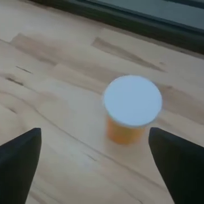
1. Gripper needs to go left or right to reach the bottle located at (131, 115)?
right
2. After going 2 inches forward, am I still short of the bottle located at (131, 115)?
no
